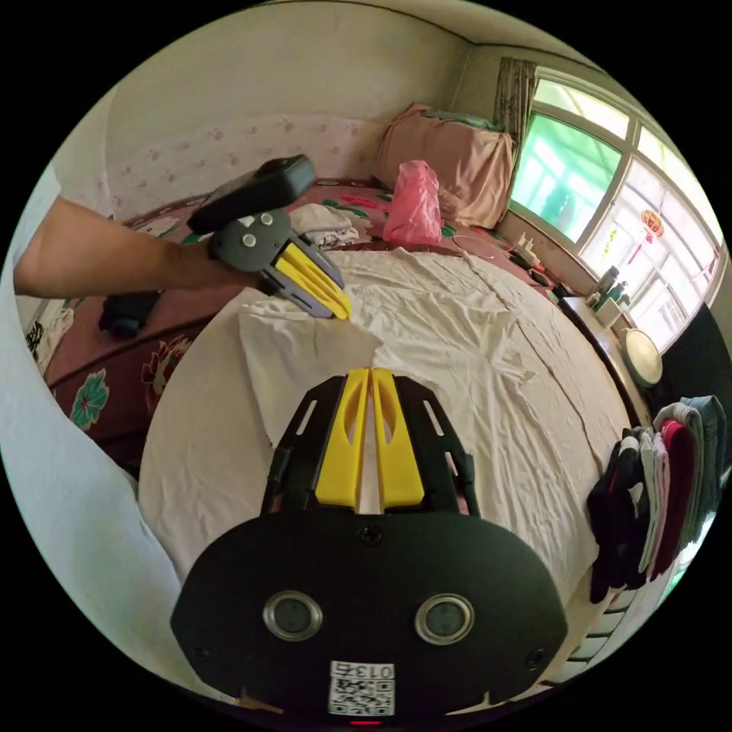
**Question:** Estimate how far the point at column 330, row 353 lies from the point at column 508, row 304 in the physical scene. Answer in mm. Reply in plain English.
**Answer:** The distance separating the point at column 508, row 304 and the point at column 330, row 353 is roughly 539 millimeters.

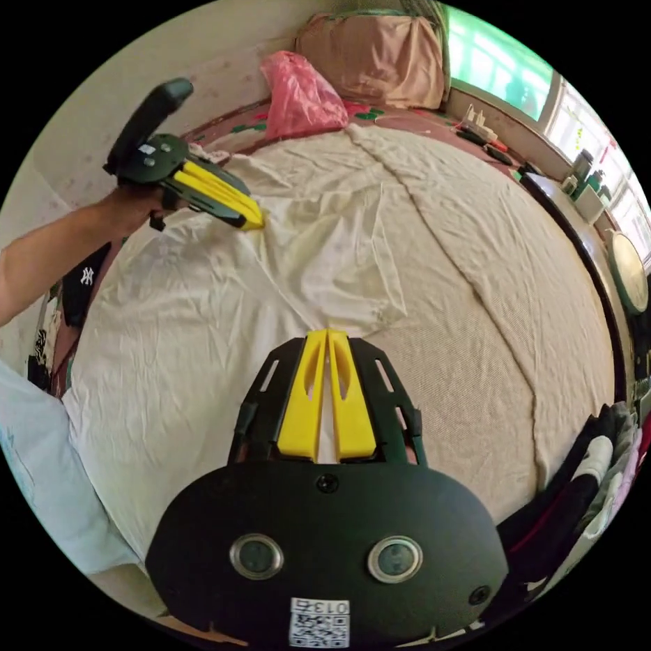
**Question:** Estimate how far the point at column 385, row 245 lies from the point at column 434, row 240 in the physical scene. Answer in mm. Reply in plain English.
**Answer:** The distance separating the point at column 434, row 240 and the point at column 385, row 245 is roughly 73 millimeters.

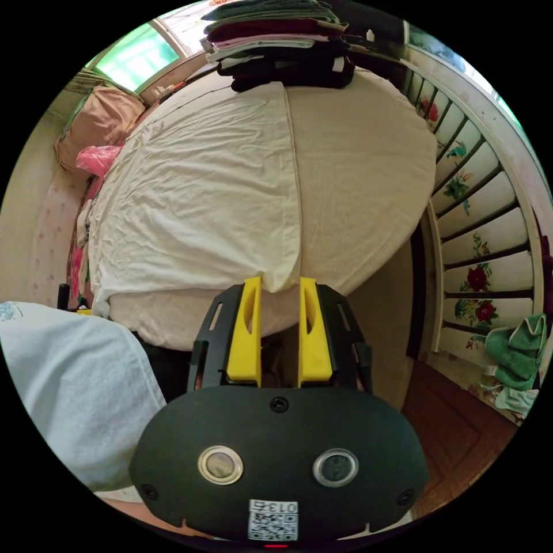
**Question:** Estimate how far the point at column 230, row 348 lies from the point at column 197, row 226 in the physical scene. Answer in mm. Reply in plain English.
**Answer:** The distance separating the point at column 197, row 226 and the point at column 230, row 348 is roughly 241 millimeters.

